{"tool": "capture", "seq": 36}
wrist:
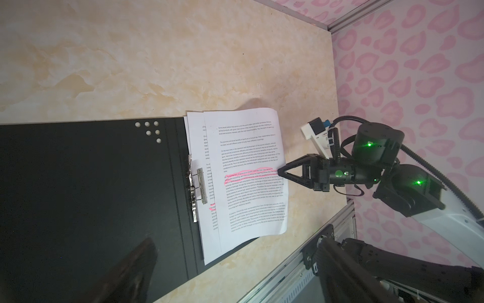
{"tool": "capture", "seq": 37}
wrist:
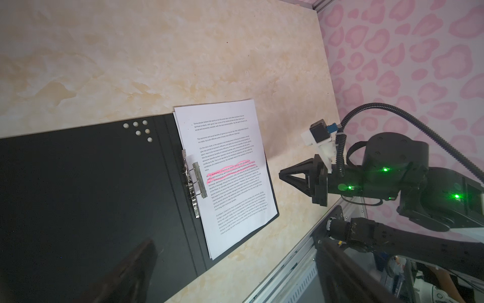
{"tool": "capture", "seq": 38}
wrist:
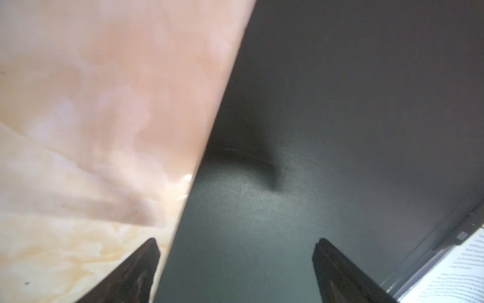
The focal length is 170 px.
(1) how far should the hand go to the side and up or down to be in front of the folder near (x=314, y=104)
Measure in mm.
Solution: Needs 44 millimetres right and 67 millimetres up to point at the folder near (x=314, y=104).
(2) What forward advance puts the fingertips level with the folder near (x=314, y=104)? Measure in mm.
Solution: I'd say 31 millimetres.
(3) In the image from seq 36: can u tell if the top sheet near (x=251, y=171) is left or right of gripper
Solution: My answer: right.
